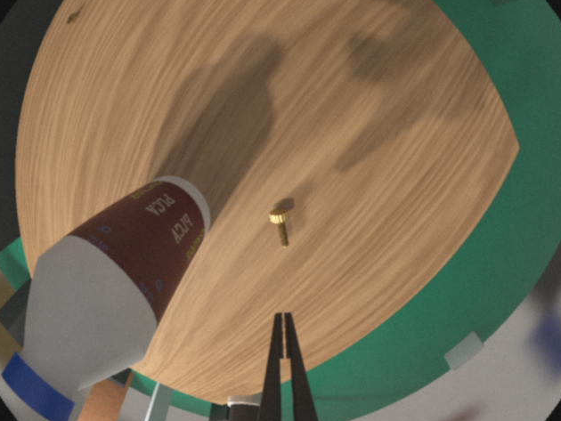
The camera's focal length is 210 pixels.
does the bottle at pixel [105, 293] sit further than 110 mm away from the lens
No

Is the distance from the camera to the bolt at pixel [280, 218] smaller than the distance from the camera to point [219, 271]?
Yes

How far from the camera would you say point [418, 25] is? [mm] No need to be exact.
Around 98 mm

Please determine how far apart the bottle at pixel [105, 293] and the bolt at pixel [280, 218] are. [mm] No need to be exact.
Around 117 mm

Give me the depth of point [196, 67]. [mm] No need to be exact.
Around 117 mm

How far is point [456, 176] from point [306, 245]? [mm] No need to be exact.
Around 161 mm

what is distance of point [217, 380] to the camera
[mm] No need to be exact.
Around 293 mm

